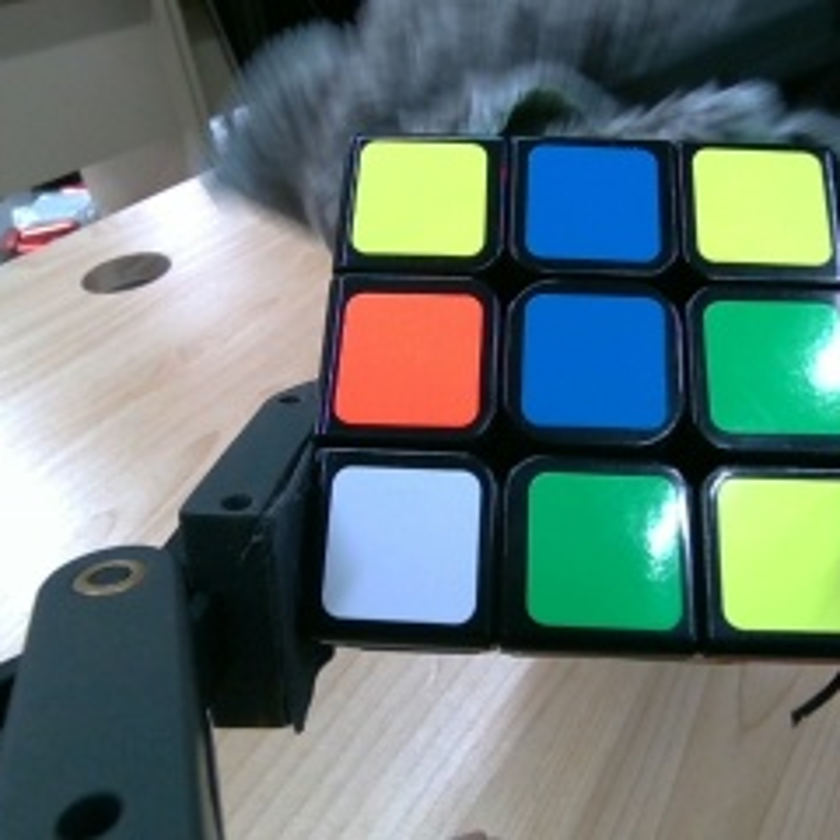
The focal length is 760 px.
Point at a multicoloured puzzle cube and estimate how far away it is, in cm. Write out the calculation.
Position in the image: (593, 442)
Endpoints: (594, 651), (612, 140)
Size in the image = √((612 - 594)² + (651 - 140)²) = 511 px
Physical size ≈ 6.2 cm
Depth = focal length × physical size / size in the image = 760 × 6.2 / 511 = 9.2 cm
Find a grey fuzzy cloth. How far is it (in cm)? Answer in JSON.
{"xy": [470, 64], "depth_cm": 13.1}
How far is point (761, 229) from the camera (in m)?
0.093
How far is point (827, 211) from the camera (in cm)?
9.3
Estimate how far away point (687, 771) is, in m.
0.187
